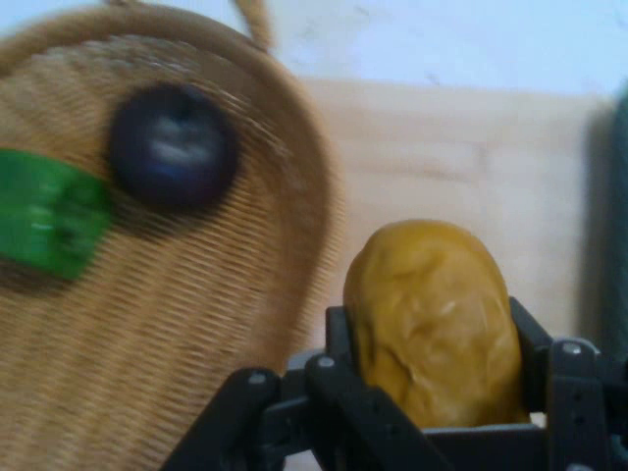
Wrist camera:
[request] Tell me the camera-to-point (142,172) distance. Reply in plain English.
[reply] 0.335 meters from the camera.
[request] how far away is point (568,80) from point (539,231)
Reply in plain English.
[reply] Approximately 0.108 meters.
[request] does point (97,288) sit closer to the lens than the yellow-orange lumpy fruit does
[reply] No.
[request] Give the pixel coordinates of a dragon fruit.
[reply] This image doesn't seem to have a dragon fruit in it.
